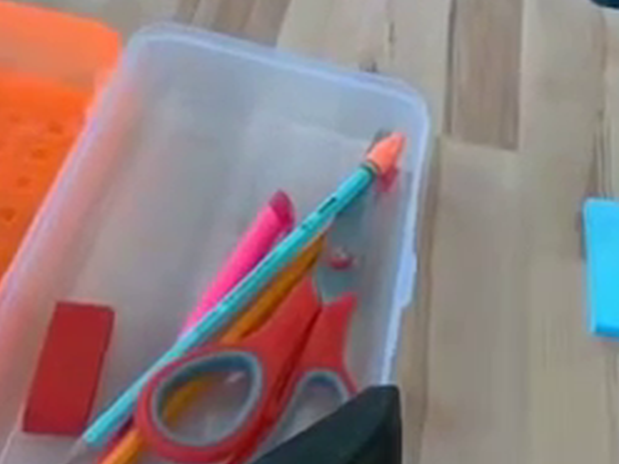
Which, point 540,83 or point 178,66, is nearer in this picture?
point 178,66

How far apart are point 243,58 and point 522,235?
150 millimetres

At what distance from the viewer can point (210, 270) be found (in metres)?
0.352

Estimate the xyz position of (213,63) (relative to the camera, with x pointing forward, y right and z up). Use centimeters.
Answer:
(38.7, -4.0, 7.5)

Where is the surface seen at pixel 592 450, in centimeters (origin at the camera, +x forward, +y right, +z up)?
(30.7, 11.3, -8.8)

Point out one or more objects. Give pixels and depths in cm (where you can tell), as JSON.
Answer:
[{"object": "red-handled scissors", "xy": [253, 387], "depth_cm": 29.4}, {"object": "clear bin", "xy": [238, 108]}]

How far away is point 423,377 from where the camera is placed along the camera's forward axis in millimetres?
325

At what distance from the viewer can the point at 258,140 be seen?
40.1 cm

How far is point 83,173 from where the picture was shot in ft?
1.133

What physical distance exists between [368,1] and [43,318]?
0.261 m

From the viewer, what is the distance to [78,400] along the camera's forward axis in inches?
11.92

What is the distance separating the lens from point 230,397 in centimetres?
30.5

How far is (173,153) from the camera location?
15.48 inches

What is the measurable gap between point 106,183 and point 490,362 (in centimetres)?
17.8

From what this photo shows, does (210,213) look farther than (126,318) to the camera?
Yes

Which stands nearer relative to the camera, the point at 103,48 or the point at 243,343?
the point at 243,343

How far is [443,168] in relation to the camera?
1.313 ft

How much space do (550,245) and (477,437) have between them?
0.110 meters
